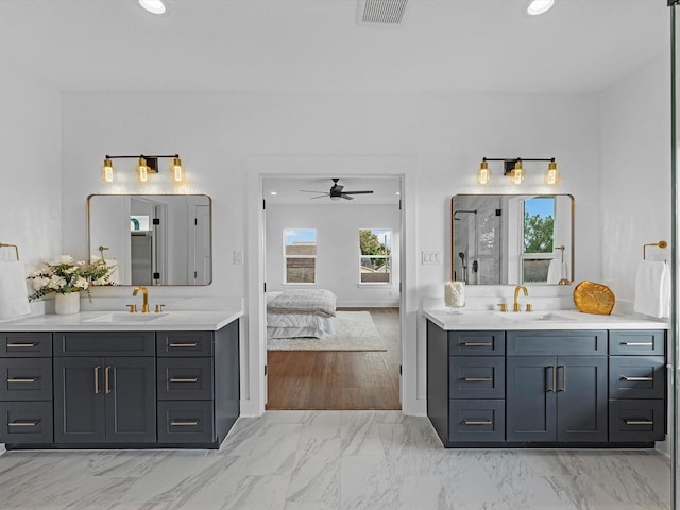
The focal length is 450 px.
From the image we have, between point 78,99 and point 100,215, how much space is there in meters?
0.92

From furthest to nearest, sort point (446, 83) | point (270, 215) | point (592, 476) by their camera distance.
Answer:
point (270, 215) → point (446, 83) → point (592, 476)

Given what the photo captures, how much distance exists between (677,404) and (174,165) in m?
3.29

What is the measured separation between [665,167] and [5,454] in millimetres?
4659

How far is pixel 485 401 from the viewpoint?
289 centimetres

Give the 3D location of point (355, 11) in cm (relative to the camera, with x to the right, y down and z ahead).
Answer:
(8, -128, 234)

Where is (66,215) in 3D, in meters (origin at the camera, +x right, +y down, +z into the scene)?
(-2.15, -0.31, 3.50)

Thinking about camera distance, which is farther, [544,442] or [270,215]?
[270,215]

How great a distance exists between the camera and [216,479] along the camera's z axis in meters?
2.56

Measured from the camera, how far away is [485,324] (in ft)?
9.46

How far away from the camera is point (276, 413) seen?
11.8ft

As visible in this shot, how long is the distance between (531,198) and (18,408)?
12.8 ft

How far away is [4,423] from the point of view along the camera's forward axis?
2834mm

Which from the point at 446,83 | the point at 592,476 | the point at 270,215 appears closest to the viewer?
the point at 592,476

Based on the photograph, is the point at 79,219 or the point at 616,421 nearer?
the point at 616,421

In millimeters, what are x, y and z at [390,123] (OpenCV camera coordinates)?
(399, -1037, 3531)

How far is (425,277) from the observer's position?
140 inches

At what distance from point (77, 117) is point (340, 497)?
131 inches

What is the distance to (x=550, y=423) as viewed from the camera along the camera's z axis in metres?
2.88

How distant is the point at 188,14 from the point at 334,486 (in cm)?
270

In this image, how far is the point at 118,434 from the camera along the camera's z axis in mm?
2848

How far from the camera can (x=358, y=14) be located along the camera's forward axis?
2355 millimetres

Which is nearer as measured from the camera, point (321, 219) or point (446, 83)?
point (446, 83)
